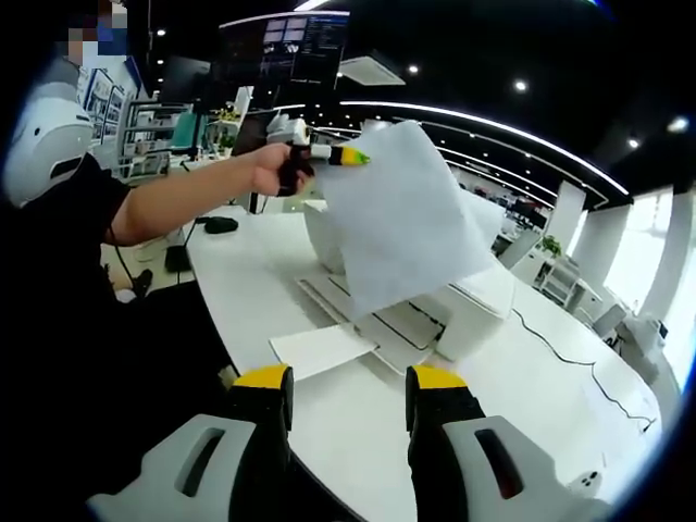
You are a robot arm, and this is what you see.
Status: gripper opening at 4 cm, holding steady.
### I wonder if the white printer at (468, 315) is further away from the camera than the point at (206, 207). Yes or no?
No.

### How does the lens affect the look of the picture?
The wide fisheye lens bends straight lines and leaves the corners dark.

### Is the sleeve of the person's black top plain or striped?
Plain

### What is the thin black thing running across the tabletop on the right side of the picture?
A black cable

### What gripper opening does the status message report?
The status message reports a gripper opening of 4 cm.

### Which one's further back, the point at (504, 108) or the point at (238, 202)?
The point at (504, 108).

